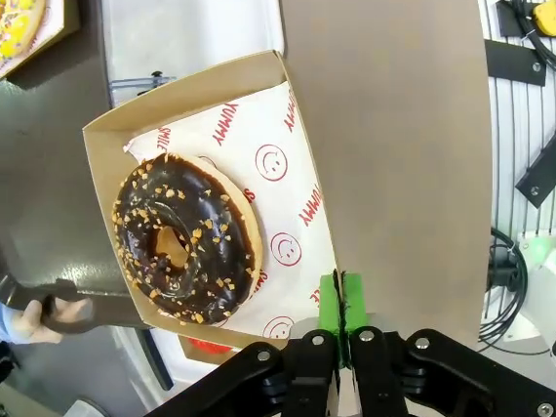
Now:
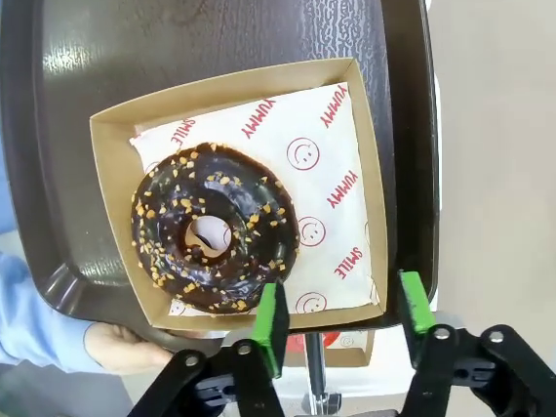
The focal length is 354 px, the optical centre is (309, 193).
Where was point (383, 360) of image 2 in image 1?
hidden
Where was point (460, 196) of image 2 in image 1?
[334, 229]
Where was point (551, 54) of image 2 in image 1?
[438, 78]
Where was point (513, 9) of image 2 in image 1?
[389, 34]
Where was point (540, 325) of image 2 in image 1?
hidden
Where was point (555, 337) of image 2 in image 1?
hidden
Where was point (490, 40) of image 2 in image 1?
[358, 74]
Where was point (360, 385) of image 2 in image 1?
hidden
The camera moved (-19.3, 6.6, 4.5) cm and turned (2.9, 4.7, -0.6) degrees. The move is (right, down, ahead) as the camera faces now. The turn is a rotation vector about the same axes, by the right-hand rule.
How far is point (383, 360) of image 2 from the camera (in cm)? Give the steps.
Same point in image 1: hidden, so can't triangulate
Depth by eye ≈ 45.8 cm
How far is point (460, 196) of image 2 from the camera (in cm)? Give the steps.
Same point in image 1: (334, 229)
Lens distortion: too large to triangulate
Depth by eye ≈ 41.1 cm
